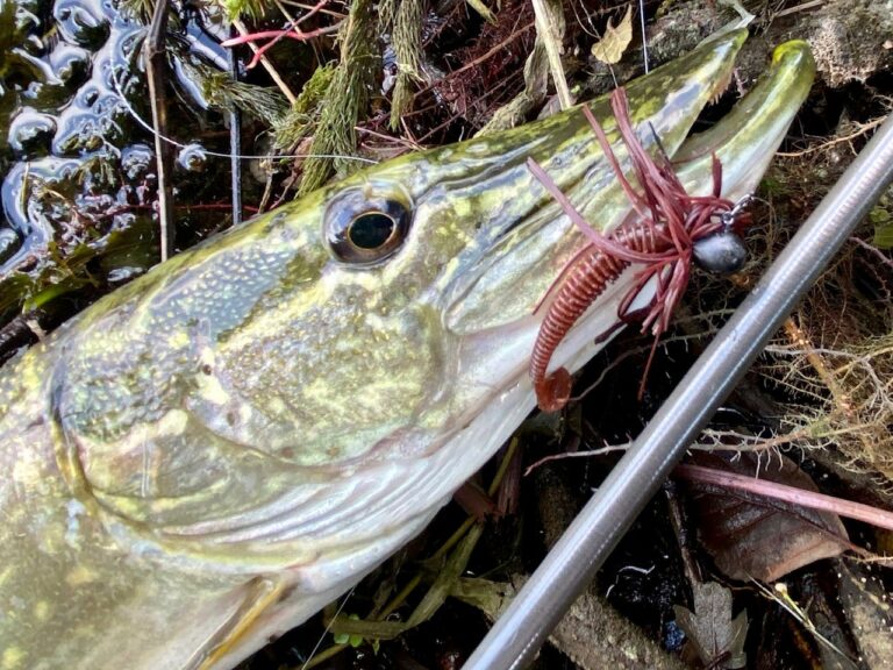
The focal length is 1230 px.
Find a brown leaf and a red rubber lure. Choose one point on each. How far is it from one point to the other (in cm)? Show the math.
Brown leaf: at (763, 522), depth ≈ 32.1 cm
Red rubber lure: at (626, 248), depth ≈ 23.9 cm
Offset in the image plane ≈ 8.1 cm
Depth offset = 32.1 − 23.9 = 8.2 cm
Total distance = √(offset in the image plane² + depth offset²) = √(8.1² + 8.2²) = 11.5 cm
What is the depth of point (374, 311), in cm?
25.8
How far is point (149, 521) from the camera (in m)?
0.274
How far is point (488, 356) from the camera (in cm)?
25.6
